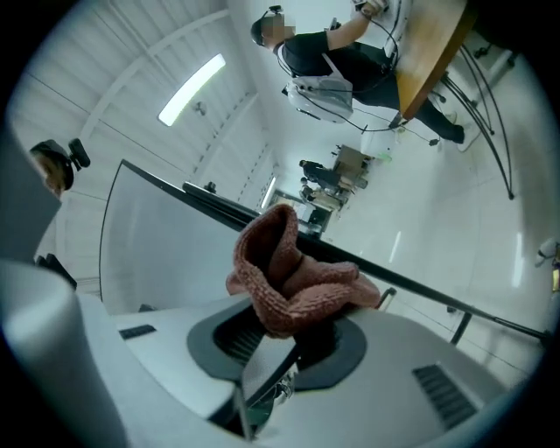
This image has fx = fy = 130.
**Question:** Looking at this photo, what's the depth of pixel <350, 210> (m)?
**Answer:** Pixel <350, 210> sits about 2.702 m away.

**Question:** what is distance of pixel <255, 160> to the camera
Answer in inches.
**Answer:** 136.8 in from the camera.

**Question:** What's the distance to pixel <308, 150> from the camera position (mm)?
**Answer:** About 3199 mm.

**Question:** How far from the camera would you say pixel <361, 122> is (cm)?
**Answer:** 171.0 cm, roughly.

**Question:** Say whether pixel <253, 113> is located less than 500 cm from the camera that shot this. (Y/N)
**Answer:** Y.

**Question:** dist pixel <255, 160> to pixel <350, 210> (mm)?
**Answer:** Approximately 2770 mm.

